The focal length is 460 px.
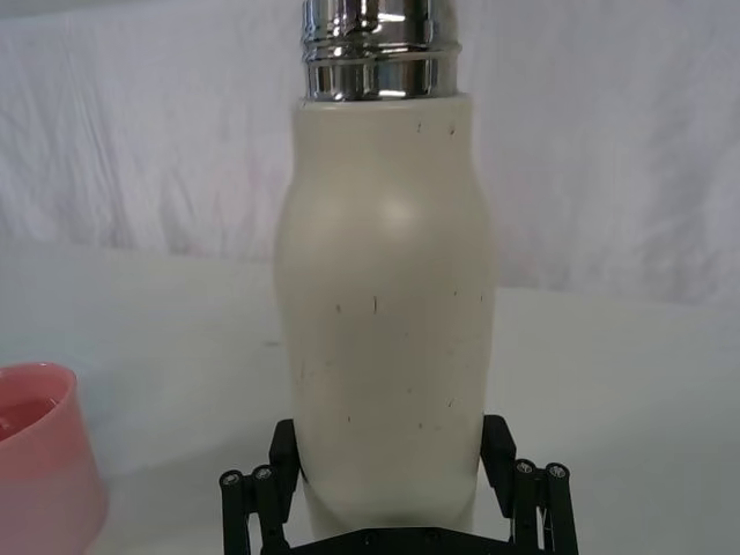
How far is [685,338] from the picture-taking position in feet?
1.24

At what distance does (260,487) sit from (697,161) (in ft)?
1.59

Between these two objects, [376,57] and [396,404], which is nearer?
[376,57]

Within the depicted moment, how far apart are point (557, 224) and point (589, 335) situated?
6.04 inches

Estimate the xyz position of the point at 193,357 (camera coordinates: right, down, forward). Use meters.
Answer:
(-0.153, 0.062, 0.386)

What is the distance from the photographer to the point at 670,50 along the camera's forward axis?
15.84 inches

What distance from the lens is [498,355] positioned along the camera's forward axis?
36.9cm

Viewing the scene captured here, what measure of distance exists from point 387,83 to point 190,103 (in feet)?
1.85

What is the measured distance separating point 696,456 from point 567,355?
11.5cm

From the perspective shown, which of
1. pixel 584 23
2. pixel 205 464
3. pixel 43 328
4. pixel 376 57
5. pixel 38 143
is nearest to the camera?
pixel 376 57

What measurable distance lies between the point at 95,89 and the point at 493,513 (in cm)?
70.3

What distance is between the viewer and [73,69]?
0.62 m

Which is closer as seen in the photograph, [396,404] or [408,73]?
[408,73]

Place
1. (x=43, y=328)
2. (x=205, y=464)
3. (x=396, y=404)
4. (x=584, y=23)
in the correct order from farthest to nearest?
(x=43, y=328)
(x=584, y=23)
(x=205, y=464)
(x=396, y=404)

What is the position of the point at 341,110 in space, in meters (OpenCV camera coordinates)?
(-0.007, -0.040, 0.104)

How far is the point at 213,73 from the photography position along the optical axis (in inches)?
21.76

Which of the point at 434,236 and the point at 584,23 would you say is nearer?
the point at 434,236

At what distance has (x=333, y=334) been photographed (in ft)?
0.38

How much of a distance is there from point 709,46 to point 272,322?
46.1 centimetres

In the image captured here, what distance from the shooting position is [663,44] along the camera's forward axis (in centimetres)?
40.2

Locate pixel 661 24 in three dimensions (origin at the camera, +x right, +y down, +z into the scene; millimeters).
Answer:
(253, -229, 397)

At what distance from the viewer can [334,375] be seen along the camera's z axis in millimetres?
123

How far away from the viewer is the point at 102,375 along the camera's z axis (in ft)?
1.21
